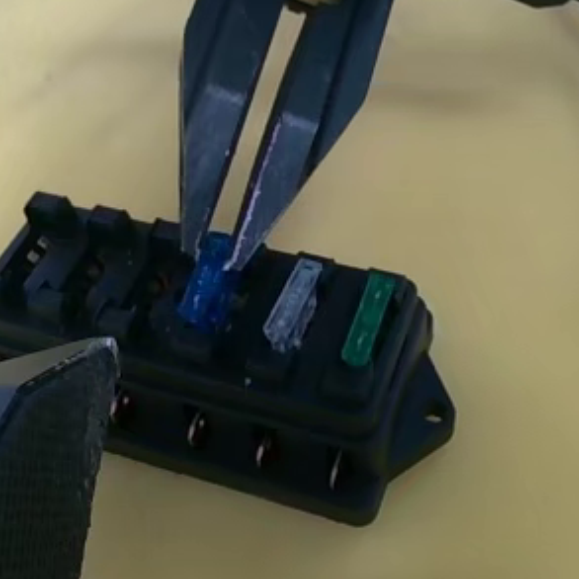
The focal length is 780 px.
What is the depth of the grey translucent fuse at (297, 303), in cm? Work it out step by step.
True span ≈ 2.2 cm
Edges: (274, 350), (319, 261)
Span in the image = √((319 - 274)² + (350 - 261)²) = 100 px
Distance = focal length × true span / span in the image = 780 × 2.2 / 100 = 17.2 cm
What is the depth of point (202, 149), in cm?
16.0
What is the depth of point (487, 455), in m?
0.178
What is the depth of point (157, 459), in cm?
17.4
